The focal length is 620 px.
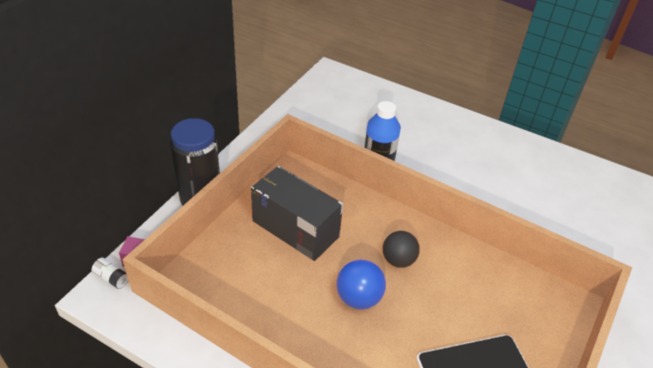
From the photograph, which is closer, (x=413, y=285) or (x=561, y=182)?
(x=413, y=285)

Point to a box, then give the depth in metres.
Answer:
(296, 212), 0.922 metres

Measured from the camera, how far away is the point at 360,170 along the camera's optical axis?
106.8cm

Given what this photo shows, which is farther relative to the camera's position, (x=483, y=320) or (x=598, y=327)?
(x=483, y=320)

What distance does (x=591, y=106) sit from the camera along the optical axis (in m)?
2.75

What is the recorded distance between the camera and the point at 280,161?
1.12 m

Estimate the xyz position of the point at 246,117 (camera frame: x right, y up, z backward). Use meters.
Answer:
(-0.330, 0.273, -2.562)

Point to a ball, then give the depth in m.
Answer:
[361, 284], 0.855 m

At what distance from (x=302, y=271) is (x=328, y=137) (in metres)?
0.25

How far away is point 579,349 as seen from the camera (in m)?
0.88

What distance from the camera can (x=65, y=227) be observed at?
121.8cm

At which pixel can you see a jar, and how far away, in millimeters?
(194, 156), 932 millimeters

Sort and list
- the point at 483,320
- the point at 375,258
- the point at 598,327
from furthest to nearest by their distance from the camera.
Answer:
the point at 375,258, the point at 483,320, the point at 598,327

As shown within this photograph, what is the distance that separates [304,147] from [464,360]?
46.6 centimetres

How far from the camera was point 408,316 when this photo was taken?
0.90 metres

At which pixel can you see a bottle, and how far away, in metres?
(383, 131), 1.042 metres

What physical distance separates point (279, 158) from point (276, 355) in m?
0.44

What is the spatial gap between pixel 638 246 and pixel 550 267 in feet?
0.59

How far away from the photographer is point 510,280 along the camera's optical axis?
95.5 cm

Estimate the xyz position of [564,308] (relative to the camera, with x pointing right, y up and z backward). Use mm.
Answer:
(352, -184, -923)

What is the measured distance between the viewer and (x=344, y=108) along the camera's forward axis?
124.4 centimetres
